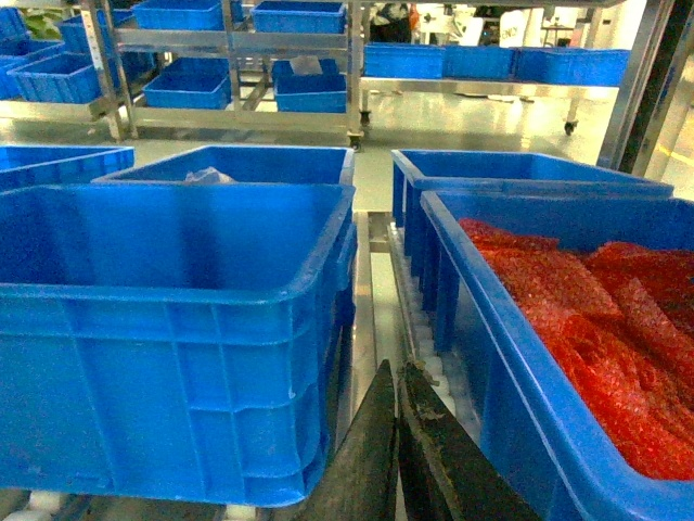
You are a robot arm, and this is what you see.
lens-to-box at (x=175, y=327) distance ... 9.7 in
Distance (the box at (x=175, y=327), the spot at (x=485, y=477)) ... 8.5 in
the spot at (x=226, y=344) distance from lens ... 9.9 in
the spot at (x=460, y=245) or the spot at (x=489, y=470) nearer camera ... The spot at (x=489, y=470)
